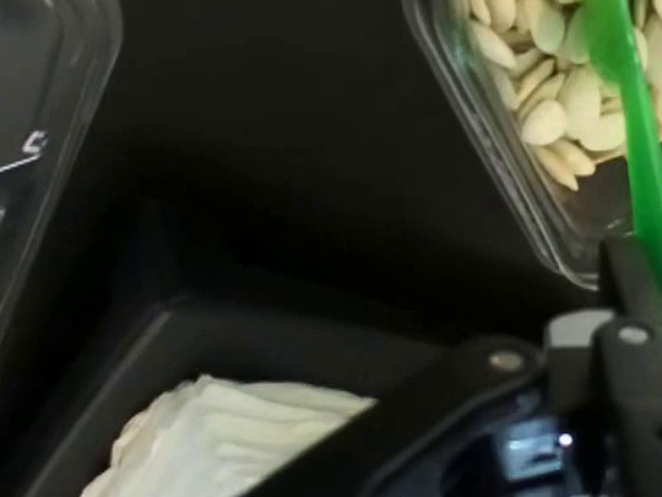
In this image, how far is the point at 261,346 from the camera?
27.0 centimetres

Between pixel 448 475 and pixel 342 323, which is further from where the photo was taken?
pixel 342 323

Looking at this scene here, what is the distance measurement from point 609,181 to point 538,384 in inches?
6.33

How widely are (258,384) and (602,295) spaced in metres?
0.139

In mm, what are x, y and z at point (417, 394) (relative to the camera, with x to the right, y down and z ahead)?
(11, 18, 114)

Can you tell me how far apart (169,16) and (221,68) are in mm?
20

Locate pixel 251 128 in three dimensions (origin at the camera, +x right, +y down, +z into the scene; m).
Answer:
(-0.022, -0.036, 0.272)

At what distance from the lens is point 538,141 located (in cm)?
25.0

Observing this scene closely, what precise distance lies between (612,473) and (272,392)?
17.8 centimetres

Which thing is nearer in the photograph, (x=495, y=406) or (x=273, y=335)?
(x=495, y=406)

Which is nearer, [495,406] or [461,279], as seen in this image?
[495,406]

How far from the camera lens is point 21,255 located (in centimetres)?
27.4

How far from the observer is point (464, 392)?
0.112 m

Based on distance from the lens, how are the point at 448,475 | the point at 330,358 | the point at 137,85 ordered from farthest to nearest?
1. the point at 330,358
2. the point at 137,85
3. the point at 448,475

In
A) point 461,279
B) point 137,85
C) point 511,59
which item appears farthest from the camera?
point 461,279

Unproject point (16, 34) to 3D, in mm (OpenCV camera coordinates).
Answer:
(-75, -53, 236)

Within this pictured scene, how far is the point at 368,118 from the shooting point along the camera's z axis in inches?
11.06

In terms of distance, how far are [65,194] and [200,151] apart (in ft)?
0.123

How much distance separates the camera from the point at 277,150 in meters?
0.279

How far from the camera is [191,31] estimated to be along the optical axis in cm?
24.9

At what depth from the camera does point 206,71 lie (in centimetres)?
25.7

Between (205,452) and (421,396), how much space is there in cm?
15.7

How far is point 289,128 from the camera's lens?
10.86 inches
